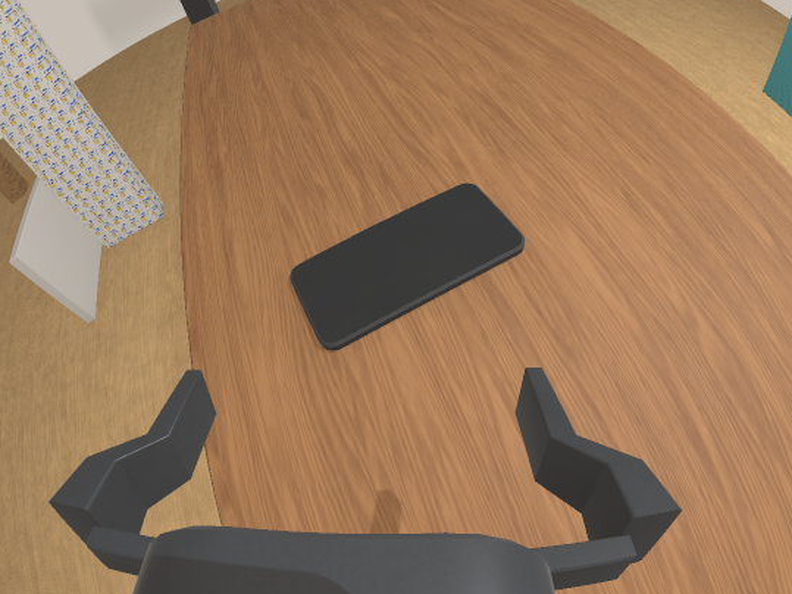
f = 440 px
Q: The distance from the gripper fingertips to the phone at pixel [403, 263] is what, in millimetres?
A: roughly 169 mm
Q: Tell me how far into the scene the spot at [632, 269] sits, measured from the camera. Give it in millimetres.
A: roughly 259 mm
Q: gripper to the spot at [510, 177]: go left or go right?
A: right
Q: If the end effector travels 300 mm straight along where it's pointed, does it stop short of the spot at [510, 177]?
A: nope
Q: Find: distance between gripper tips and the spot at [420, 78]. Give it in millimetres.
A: roughly 389 mm
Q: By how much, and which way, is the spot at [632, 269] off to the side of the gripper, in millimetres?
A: right by 169 mm
